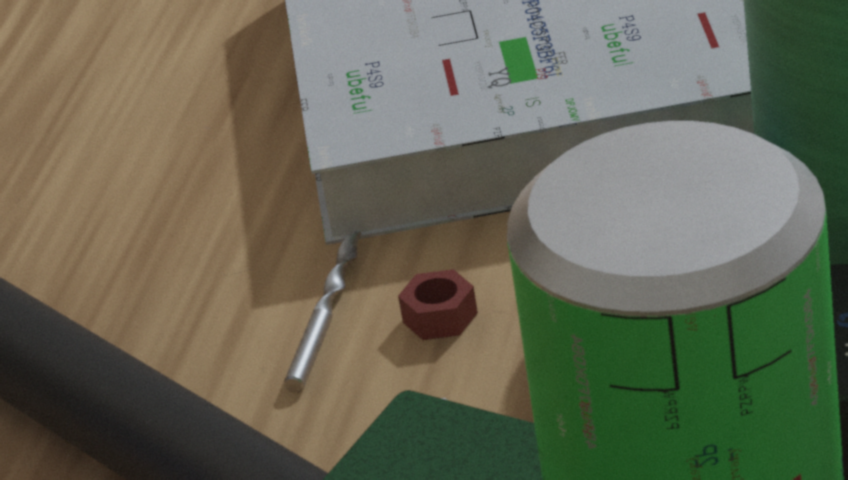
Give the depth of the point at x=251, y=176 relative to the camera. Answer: The point at x=251, y=176 lies at roughly 71.4 cm from the camera.
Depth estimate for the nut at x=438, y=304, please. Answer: Measured from the camera, the nut at x=438, y=304 is 64.1 cm away.
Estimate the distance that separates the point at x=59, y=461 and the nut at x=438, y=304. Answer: The Euclidean distance from the point at x=59, y=461 to the nut at x=438, y=304 measures 9.7 cm.
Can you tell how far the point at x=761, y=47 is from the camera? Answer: Along the camera's viewing axis, the point at x=761, y=47 is 59.5 cm out.
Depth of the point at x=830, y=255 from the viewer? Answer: The picture puts the point at x=830, y=255 at a depth of 60.8 cm.
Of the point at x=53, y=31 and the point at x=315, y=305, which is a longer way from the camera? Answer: Of the point at x=53, y=31 and the point at x=315, y=305, the one farther from the camera is the point at x=53, y=31.
